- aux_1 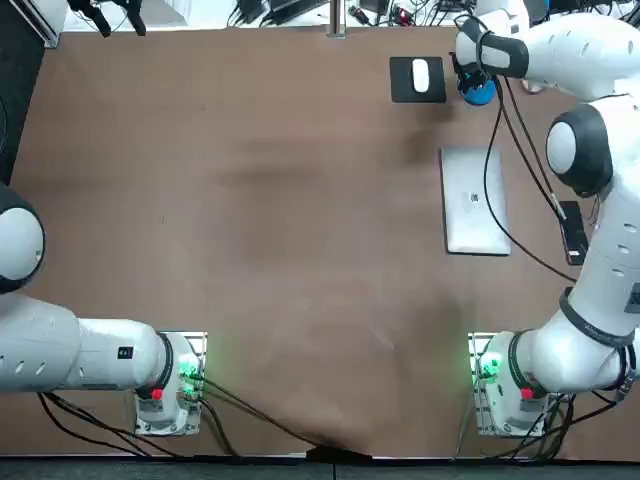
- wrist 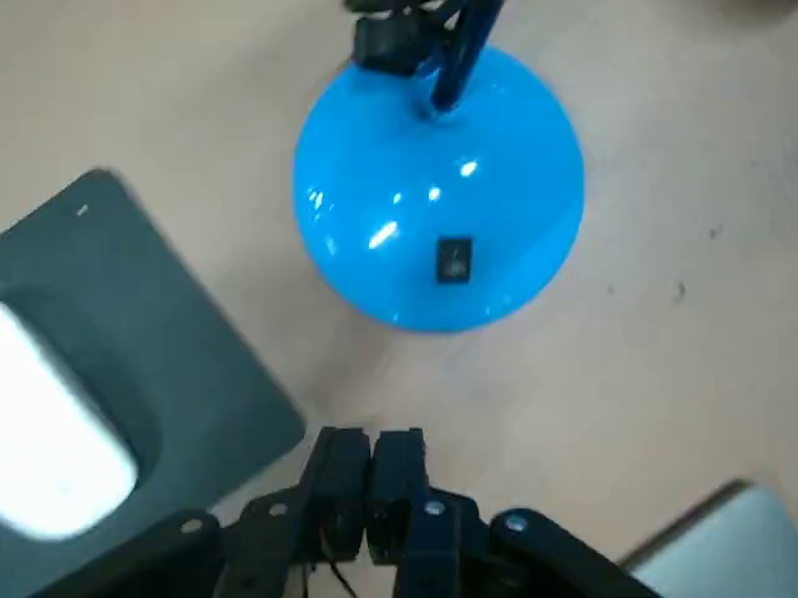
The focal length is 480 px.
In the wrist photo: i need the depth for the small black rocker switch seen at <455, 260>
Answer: 19.5 cm
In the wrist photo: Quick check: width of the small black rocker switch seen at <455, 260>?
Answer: 1.4 cm
